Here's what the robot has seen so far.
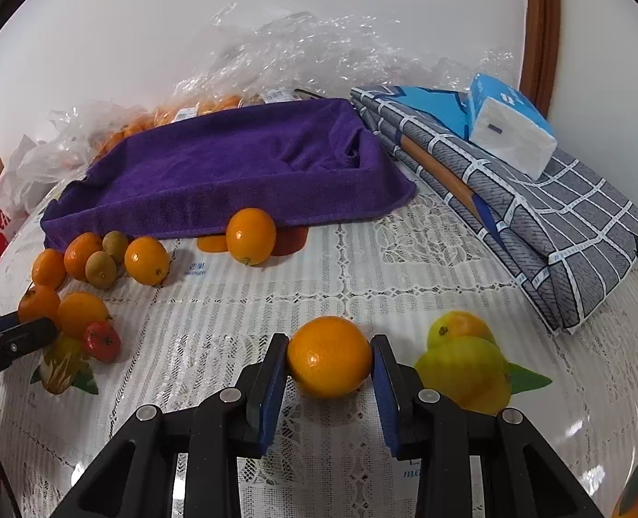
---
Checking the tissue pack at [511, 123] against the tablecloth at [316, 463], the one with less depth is the tablecloth.
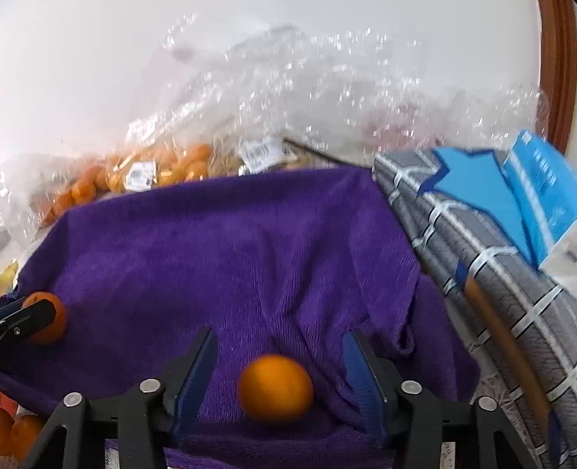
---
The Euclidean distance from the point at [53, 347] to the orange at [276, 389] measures 188 mm.
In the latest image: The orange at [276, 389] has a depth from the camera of 102 mm.
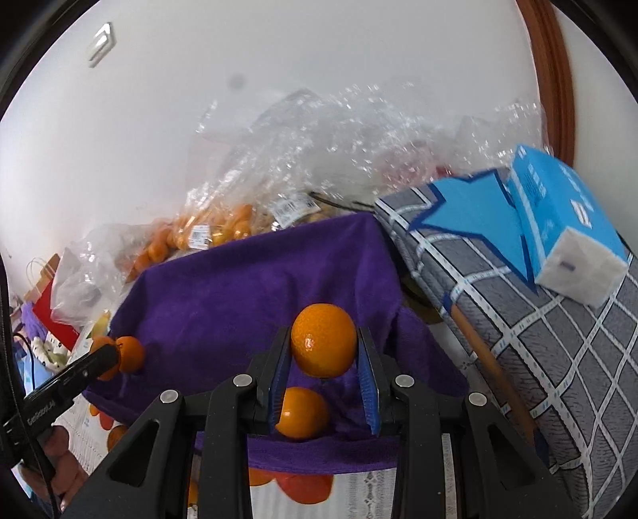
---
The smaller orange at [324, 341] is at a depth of 103 mm.
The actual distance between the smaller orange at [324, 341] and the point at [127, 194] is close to 580 mm.
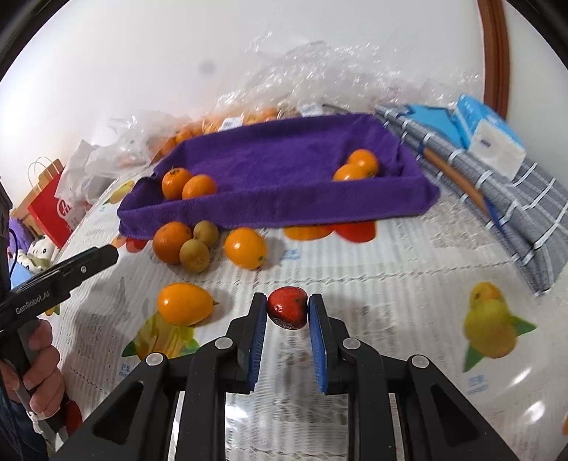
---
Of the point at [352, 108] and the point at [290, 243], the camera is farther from the point at [352, 108].
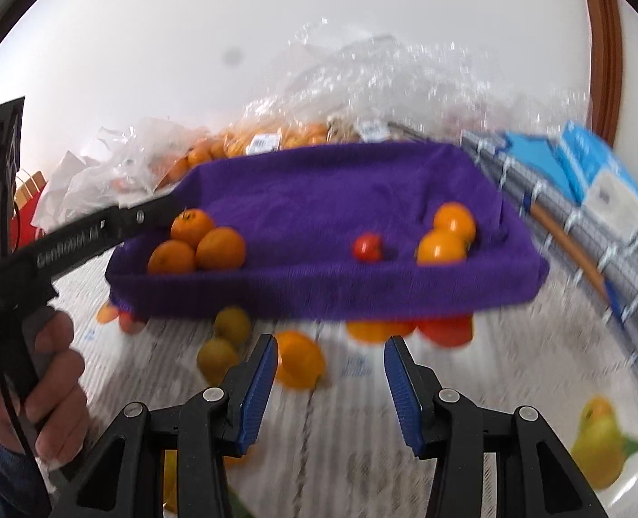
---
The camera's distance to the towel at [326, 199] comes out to 276 mm.
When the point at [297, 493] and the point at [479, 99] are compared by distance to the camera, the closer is the point at [297, 493].
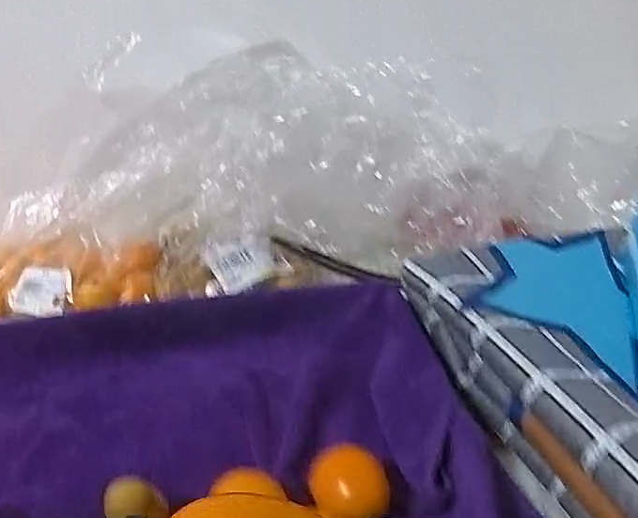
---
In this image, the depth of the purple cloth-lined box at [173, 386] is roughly 320 mm.
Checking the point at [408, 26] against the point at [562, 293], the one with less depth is the point at [562, 293].
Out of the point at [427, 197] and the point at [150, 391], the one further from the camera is the point at [427, 197].
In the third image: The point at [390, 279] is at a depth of 165 mm.
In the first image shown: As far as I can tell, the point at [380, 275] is 163 mm from the camera.
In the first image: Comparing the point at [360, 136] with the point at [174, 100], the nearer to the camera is the point at [360, 136].
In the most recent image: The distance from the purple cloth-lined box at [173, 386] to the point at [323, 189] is 200 mm.
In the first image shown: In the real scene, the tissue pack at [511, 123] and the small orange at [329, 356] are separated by 259 mm, point to point.
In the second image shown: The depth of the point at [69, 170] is 295 mm.
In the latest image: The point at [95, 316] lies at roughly 343 mm from the camera.
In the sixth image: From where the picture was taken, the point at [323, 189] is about 447 mm away.
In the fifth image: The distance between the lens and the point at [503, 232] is 170 mm.
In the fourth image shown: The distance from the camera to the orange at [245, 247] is 166 mm.
